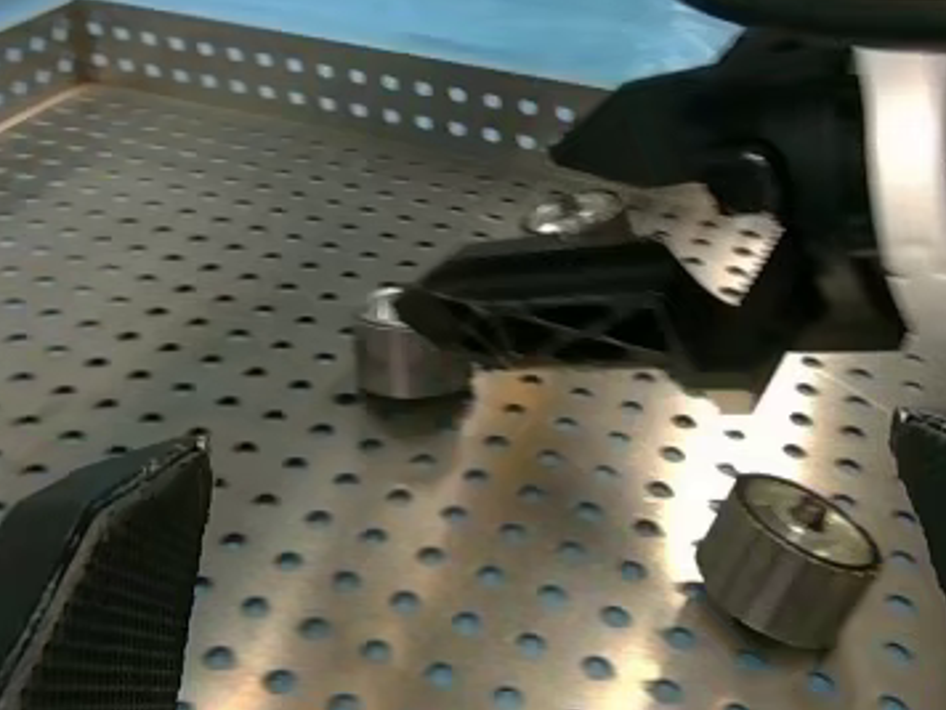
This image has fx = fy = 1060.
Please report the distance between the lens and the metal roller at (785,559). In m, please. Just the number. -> 0.234
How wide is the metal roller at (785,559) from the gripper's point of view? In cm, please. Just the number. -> 3.5
